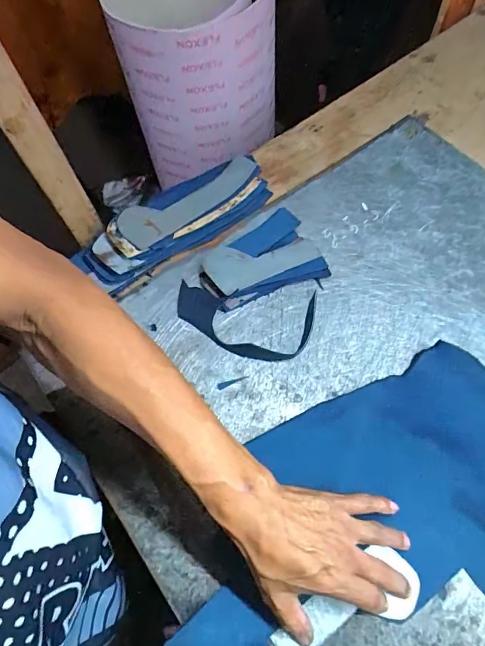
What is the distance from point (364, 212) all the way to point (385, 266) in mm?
85

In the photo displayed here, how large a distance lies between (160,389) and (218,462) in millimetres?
71

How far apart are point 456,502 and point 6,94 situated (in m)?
0.546

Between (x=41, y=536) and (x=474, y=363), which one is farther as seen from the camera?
(x=474, y=363)

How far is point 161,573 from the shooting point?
0.392 m

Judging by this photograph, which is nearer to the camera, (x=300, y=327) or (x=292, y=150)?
(x=300, y=327)

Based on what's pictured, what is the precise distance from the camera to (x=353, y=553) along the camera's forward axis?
344 millimetres

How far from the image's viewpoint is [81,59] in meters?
1.048

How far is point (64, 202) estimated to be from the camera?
471 millimetres

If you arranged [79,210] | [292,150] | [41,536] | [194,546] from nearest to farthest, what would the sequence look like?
[41,536], [194,546], [79,210], [292,150]

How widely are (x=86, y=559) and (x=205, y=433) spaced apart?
0.144 meters

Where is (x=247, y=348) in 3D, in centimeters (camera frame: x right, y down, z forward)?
(0.5, 2.9, 47.8)

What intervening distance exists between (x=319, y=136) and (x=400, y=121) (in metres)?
0.122

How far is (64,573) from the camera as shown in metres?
0.314

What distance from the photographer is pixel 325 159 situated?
608 millimetres

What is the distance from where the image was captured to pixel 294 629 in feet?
1.154

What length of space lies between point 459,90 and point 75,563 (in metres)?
0.763

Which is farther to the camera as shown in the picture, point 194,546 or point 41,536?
point 194,546

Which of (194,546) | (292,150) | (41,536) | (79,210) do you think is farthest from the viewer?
(292,150)

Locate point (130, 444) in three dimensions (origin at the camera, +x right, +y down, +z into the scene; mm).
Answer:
(-117, 127, 444)

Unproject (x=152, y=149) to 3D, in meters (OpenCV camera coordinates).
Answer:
(-0.195, -0.377, 0.928)

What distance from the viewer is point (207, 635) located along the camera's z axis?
14.32 inches

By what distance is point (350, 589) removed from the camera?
33.4 centimetres
